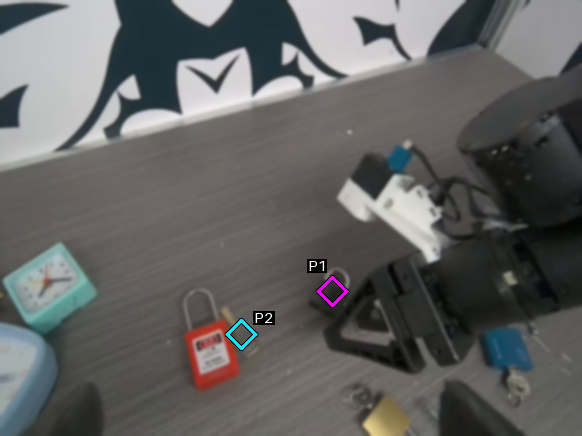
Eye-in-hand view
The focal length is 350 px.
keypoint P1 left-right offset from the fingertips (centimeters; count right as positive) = 7.1
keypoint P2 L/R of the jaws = left
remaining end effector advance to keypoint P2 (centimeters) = 19.1
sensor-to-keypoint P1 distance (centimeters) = 36.0
